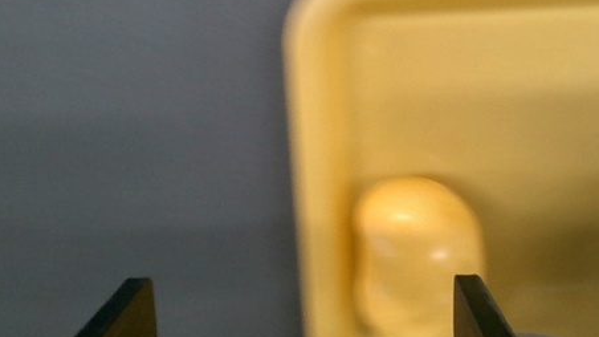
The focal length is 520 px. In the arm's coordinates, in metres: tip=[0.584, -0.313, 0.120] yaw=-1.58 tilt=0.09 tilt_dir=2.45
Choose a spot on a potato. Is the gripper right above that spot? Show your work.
Potato: at (414, 263)
Spot straight below the gripper: (328, 207)
Error right in the picture: about 0.041 m
Error up in the picture: about -0.019 m
Picture right, in the arm's axes = (cos(yaw), sin(yaw)) = (cos(-1.58), sin(-1.58)) = (-0.009, -1.000)
Picture up, in the arm's axes = (-sin(yaw), cos(yaw)) = (1.000, -0.009)
Move = error right * picture right + error up * picture up = 0.041 * (-0.009, -1.000) + (-0.019) * (1.000, -0.009) = (-0.019, -0.041) m
Goal = tip + move = (0.584, -0.313) + (-0.019, -0.041) = (0.565, -0.354) m
Length of the move = sqrt((-0.019)^2 + (-0.041)^2) = 0.045 m
Lined up (within 0.02 m)? 0.045 >= 0.02, so no
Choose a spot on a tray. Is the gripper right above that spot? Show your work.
Tray: at (308, 57)
Spot straight below the gripper: (328, 207)
Error right in the picture: about -0.008 m
Error up in the picture: about 0.076 m
Picture right, in the arm's axes = (cos(yaw), sin(yaw)) = (cos(-1.58), sin(-1.58)) = (-0.009, -1.000)
Picture up, in the arm's axes = (-sin(yaw), cos(yaw)) = (1.000, -0.009)
Move = error right * picture right + error up * picture up = -0.008 * (-0.009, -1.000) + 0.076 * (1.000, -0.009) = (0.076, 0.007) m
Goal = tip + move = (0.584, -0.313) + (0.076, 0.007) = (0.660, -0.306) m
Length of the move = sqrt(0.076^2 + 0.007^2) = 0.076 m
Lined up (within 0.02 m)? 0.076 >= 0.02, so no
